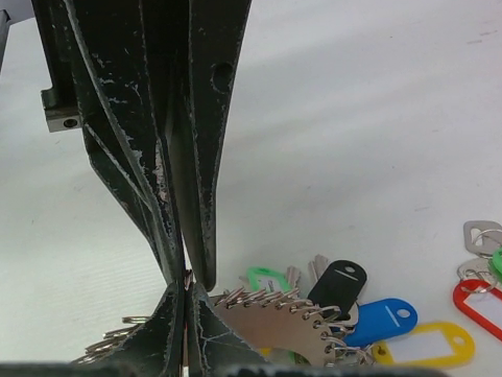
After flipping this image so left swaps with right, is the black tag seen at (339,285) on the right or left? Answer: left
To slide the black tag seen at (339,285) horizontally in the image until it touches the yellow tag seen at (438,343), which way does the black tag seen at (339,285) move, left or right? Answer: right
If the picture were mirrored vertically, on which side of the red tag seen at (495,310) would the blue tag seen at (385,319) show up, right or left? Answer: left
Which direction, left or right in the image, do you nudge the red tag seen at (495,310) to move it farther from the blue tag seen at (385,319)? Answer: right
